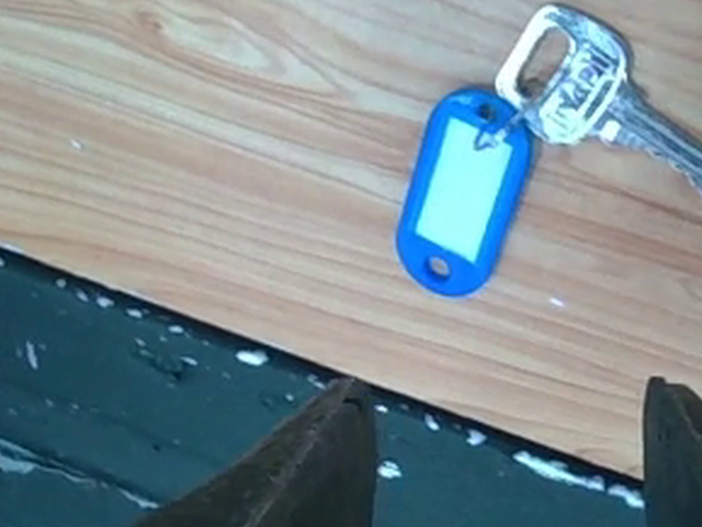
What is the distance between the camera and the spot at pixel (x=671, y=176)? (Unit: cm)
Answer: 19.1 cm.
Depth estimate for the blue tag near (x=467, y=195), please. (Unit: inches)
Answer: 8.3 in.
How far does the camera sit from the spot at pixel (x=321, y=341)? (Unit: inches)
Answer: 9.9 in.
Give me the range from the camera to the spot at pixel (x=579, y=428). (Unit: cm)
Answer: 23.0 cm.
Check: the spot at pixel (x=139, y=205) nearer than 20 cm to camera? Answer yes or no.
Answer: No.
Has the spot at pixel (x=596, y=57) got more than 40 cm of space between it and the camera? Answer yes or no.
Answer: No.
